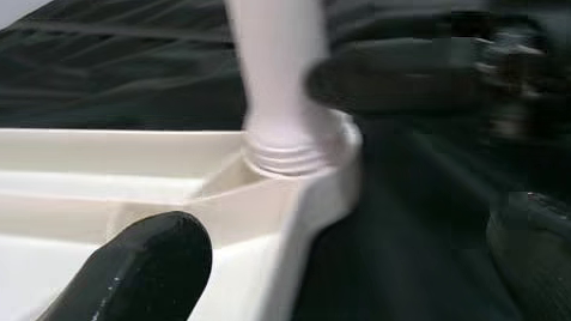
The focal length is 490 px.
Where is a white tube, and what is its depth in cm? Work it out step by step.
Location: (293, 135)
Endpoints: (232, 23), (320, 11)
Span in pixels = √((320 − 232)² + (23 − 11)²) = 89 px
Real span ≈ 3.6 cm
Distance = focal length × real span ÷ span in pixels = 490 × 3.6 ÷ 89 = 19.8 cm
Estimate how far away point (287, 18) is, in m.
0.191
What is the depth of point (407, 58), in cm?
16.6
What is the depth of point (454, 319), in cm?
18.1
